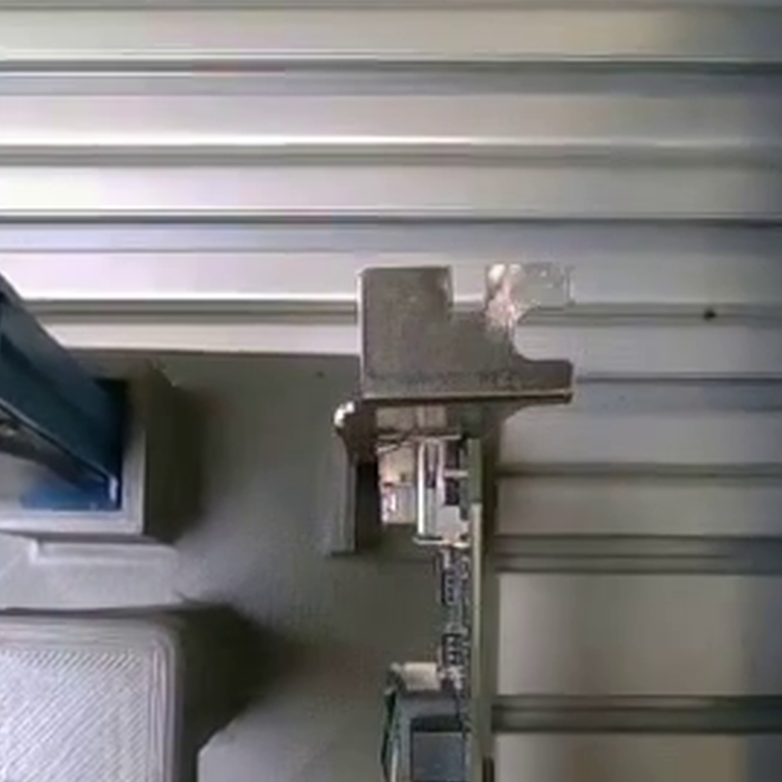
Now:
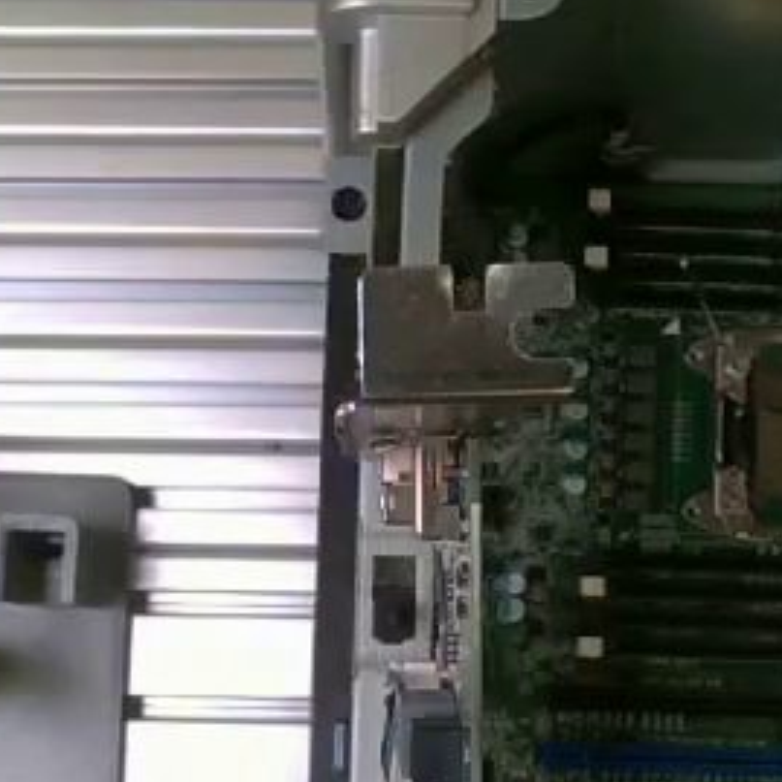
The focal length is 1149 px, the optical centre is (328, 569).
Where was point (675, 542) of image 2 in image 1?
out of view
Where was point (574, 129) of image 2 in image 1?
out of view
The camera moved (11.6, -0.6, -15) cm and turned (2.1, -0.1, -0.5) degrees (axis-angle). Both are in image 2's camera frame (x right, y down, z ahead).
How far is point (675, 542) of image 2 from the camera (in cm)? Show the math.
Same point in image 1: out of view, so can't triangulate
Depth by eye ≈ 40.6 cm
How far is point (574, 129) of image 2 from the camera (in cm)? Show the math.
Same point in image 1: out of view, so can't triangulate
Depth by eye ≈ 37.3 cm
